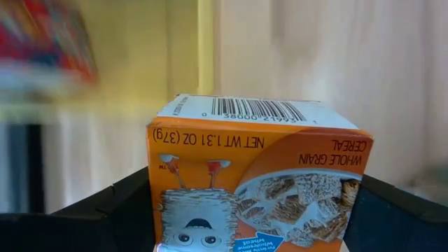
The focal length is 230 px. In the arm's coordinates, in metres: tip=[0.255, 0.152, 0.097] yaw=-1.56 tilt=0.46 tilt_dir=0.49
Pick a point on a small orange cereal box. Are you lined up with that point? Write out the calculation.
Small orange cereal box: pixel (259, 174)
Spot straight below the gripper: (247, 167)
Error right in the image ~ 0.009 m
Error up in the image ~ 0.002 m
Image right, in the arm's axes = (cos(yaw), sin(yaw)) = (cos(-1.56), sin(-1.56)) = (0.011, -1.000)
Image up, in the arm's axes = (-sin(yaw), cos(yaw)) = (1.000, 0.011)
Move = error right * image right + error up * image up = 0.009 * (0.011, -1.000) + 0.002 * (1.000, 0.011) = (0.002, -0.009) m
New position = tip + move = (0.255, 0.152) + (0.002, -0.009) = (0.257, 0.143) m
Distance to move = sqrt(0.002**2 + (-0.009)**2) = 0.009 m
Lined up (within 0.02 m)? 0.009 < 0.02, so yes
